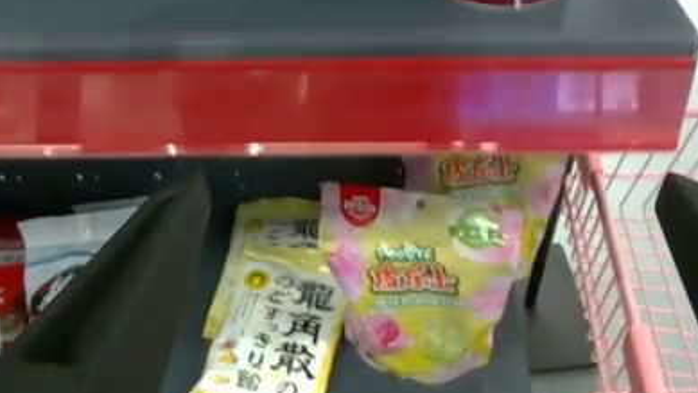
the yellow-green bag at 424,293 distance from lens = 20.3 in
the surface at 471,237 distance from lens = 18.9 in
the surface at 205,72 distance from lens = 9.8 in
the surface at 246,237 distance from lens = 27.3 in
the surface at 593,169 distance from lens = 19.4 in
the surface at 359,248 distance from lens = 20.1 in
